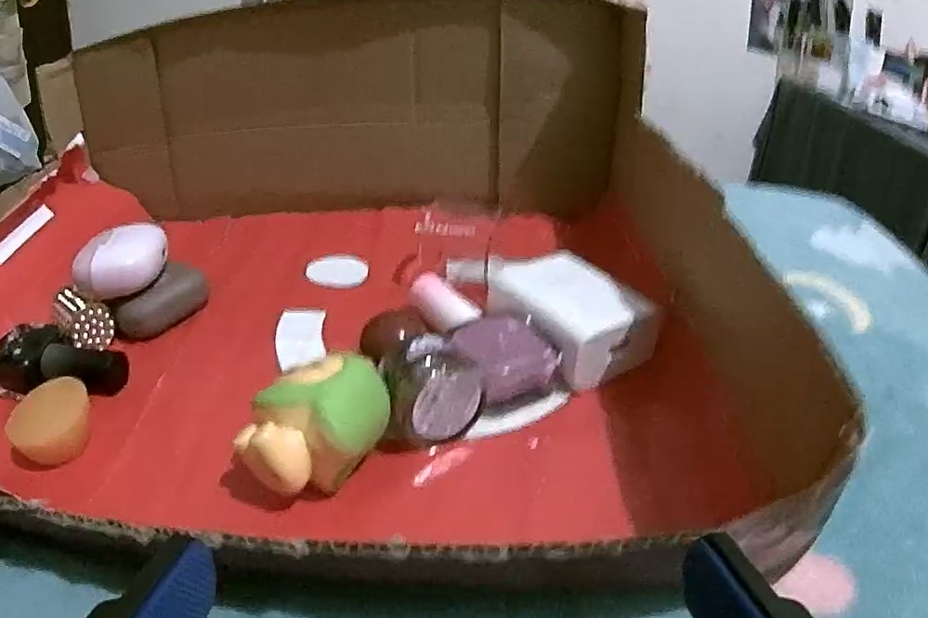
**Question:** Looking at this picture, how long is the figurine located at <323, 417> (metres)?
**Answer:** 0.048 meters

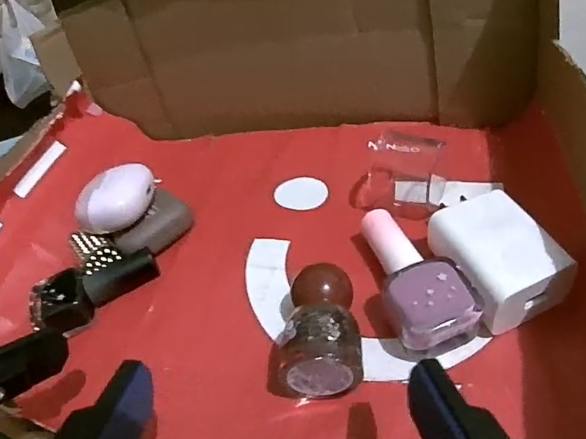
**Question:** Looking at this picture, how long is the glittery bottle located at <318, 344> (metres)?
**Answer:** 0.054 meters

